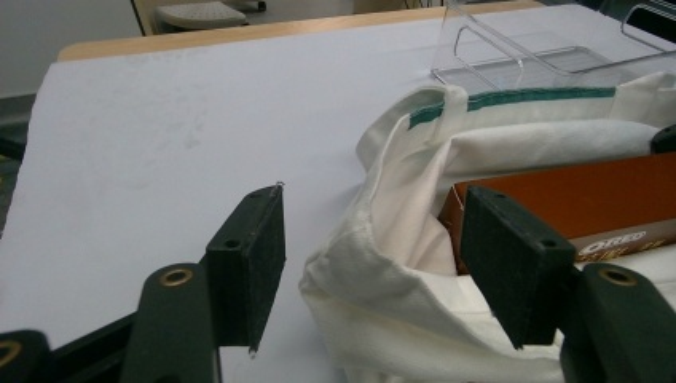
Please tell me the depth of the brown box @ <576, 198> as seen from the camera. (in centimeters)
I'd say 19.5 centimeters.
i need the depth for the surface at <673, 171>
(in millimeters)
I'd say 215 millimeters.
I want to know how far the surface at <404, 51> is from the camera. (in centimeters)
The camera is 42.9 centimeters from the surface at <404, 51>.
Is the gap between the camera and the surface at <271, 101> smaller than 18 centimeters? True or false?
False.
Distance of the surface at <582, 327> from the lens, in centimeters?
Approximately 6.5 centimeters.
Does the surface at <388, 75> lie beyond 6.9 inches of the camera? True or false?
True.
